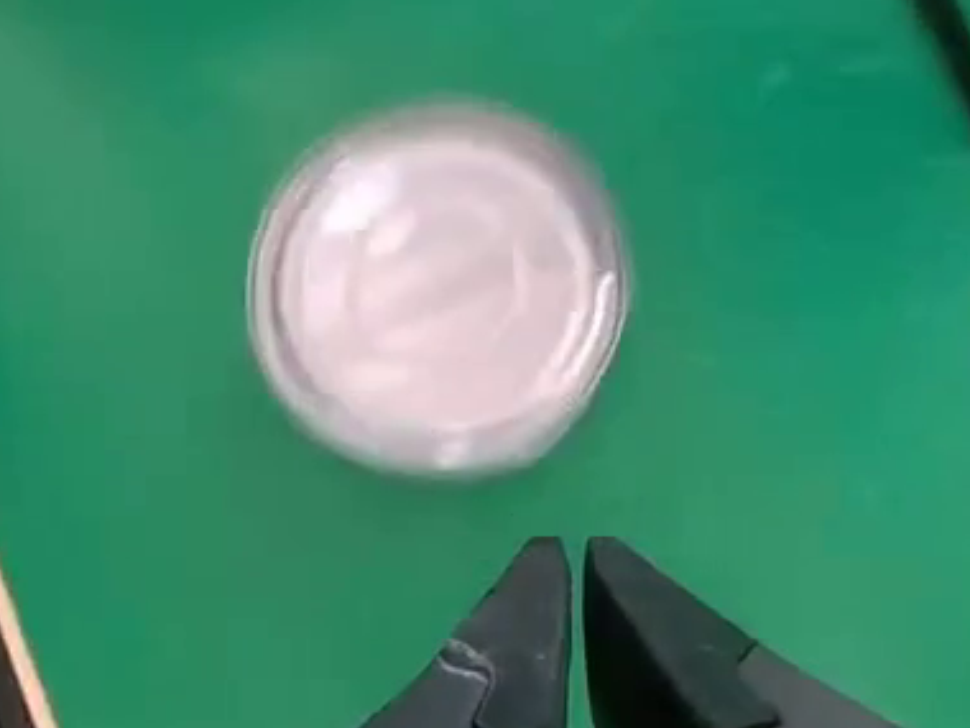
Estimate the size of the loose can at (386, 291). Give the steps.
True size ≈ 10.2 cm
Edges: (248, 291), (629, 291)
Size in pixels = 629 - 248 = 381 px
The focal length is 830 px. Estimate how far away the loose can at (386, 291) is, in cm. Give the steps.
Depth = focal length · true size / size in pixels = 830 · 10.2 / 381 = 22.2 cm
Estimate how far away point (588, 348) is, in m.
0.216
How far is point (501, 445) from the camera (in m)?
0.215
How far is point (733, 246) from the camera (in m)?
0.221
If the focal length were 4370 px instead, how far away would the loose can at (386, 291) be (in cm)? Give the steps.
Depth = focal length · true size / size in pixels = 4370 · 10.2 / 381 = 117.0 cm
